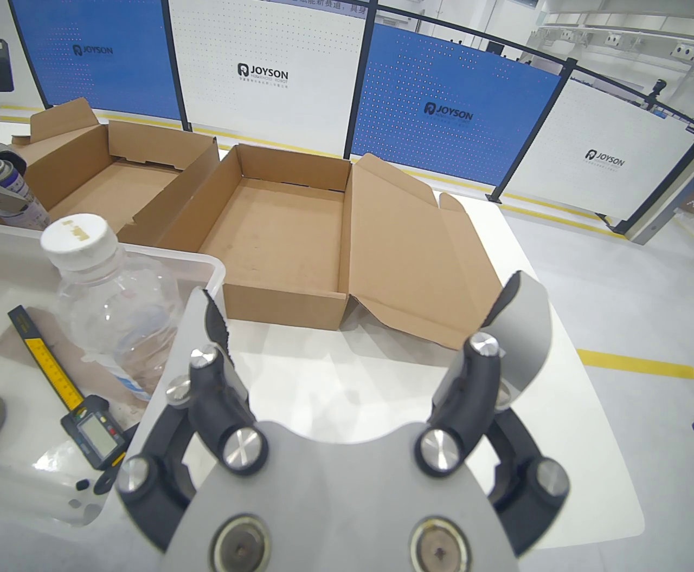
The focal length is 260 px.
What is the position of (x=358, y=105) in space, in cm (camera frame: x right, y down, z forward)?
(9.7, -137.7, 206.8)

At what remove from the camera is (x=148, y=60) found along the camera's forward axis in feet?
6.299

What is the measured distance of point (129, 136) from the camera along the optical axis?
445 mm

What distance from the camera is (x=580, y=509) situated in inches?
8.84

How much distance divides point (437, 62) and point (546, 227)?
1.626 metres

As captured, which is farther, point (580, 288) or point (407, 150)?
point (407, 150)

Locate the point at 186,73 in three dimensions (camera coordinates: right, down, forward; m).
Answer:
(-1.307, -1.647, 1.992)

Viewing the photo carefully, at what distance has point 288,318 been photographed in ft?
0.978

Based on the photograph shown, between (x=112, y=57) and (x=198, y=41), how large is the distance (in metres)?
0.815

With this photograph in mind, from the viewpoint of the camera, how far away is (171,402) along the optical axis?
7.2 cm

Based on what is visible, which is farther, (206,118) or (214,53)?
(206,118)

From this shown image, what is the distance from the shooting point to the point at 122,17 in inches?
67.07

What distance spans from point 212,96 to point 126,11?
82.2cm

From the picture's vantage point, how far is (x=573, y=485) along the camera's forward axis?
0.239 metres

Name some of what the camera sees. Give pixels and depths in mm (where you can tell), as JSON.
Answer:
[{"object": "caliper", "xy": [54, 367]}, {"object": "clear bin", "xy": [164, 260]}, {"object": "bottle", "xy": [113, 313], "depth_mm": 137}]

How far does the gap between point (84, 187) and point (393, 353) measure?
56.8cm

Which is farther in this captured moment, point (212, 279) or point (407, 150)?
point (407, 150)

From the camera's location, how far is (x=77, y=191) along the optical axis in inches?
15.72
